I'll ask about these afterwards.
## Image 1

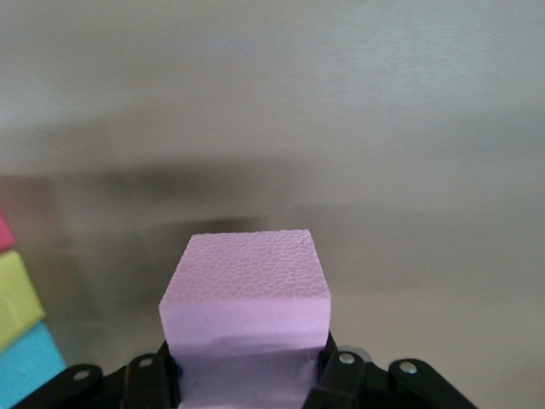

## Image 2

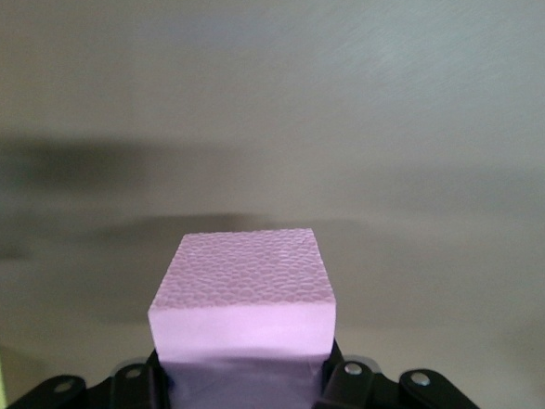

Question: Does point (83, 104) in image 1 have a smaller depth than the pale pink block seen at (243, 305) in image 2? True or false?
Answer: False.

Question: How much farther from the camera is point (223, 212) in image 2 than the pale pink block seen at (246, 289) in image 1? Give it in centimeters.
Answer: 10.7 cm.

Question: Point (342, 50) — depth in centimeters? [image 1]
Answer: 22.3 cm.

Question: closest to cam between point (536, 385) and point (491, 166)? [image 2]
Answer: Point (491, 166).

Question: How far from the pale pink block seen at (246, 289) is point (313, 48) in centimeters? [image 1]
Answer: 17.6 cm.

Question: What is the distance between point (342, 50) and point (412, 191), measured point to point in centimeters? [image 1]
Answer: 11.3 cm.

